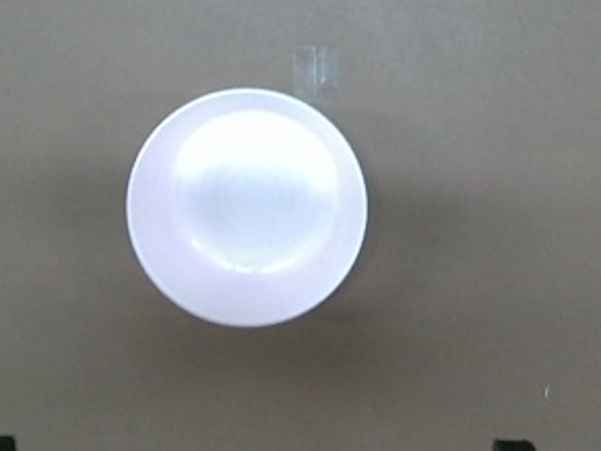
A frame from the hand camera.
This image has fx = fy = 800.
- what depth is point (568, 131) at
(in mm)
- roughly 433 millimetres
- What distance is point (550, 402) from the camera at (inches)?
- roughly 18.2 inches
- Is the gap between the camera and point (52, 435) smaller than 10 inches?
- no
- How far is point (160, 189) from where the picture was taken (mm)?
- roughly 433 millimetres
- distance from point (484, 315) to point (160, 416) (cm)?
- roughly 19.3 centimetres
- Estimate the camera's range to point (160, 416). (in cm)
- roughly 46.9 centimetres
